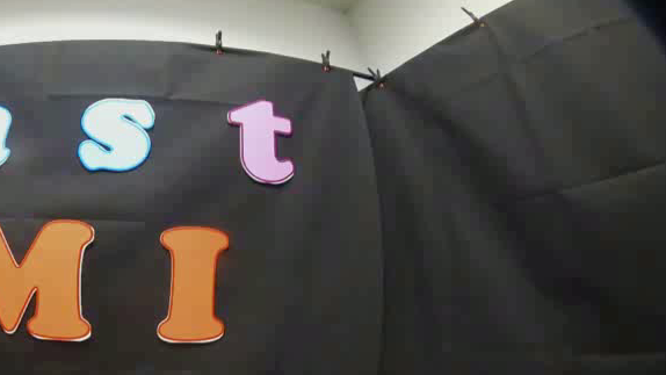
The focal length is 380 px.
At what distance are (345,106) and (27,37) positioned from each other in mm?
1197

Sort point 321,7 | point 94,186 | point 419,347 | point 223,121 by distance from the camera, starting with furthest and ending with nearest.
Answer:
1. point 321,7
2. point 223,121
3. point 419,347
4. point 94,186

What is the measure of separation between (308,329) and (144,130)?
0.725 m

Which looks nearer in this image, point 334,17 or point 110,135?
point 110,135

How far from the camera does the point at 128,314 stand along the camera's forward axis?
2.220 feet

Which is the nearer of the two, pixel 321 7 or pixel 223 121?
pixel 223 121

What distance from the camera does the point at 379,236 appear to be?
1113mm

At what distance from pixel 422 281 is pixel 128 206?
0.798m

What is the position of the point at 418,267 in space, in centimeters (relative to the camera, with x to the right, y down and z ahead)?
(25.0, 23.3, 101.8)

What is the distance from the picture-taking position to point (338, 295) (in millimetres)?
970

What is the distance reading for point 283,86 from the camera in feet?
3.905

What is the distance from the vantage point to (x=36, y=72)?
29.51 inches

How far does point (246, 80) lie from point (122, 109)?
0.409m

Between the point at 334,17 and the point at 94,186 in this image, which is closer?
the point at 94,186

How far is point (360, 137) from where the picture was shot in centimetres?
124.4

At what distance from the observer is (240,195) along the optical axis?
940mm

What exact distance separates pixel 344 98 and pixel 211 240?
2.484 feet

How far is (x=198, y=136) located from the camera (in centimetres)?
95.1

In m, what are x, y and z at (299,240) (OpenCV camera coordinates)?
(-0.087, 0.159, 0.974)

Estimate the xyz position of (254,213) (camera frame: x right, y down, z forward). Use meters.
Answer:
(-0.201, 0.075, 0.940)

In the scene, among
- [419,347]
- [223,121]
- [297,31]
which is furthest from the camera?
[297,31]

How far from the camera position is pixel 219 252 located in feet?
2.792

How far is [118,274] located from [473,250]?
2.867 feet
